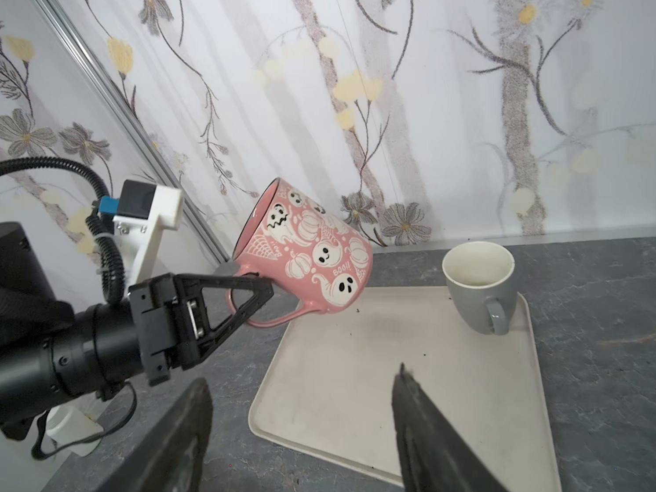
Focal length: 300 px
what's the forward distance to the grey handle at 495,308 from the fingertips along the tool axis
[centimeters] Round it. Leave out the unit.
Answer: 20
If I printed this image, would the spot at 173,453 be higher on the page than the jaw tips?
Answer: Nope.
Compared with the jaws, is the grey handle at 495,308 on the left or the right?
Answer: right
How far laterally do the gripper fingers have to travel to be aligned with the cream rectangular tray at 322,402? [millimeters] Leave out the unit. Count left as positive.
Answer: -36
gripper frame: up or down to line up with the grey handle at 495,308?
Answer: down
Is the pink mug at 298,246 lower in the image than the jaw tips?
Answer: Nope.
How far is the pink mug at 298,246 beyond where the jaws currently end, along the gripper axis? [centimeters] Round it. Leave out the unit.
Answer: 16
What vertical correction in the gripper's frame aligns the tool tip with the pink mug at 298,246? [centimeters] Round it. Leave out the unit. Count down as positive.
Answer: 4
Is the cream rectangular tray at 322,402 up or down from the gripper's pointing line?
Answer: down
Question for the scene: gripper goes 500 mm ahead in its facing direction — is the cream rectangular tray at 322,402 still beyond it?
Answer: Nope.
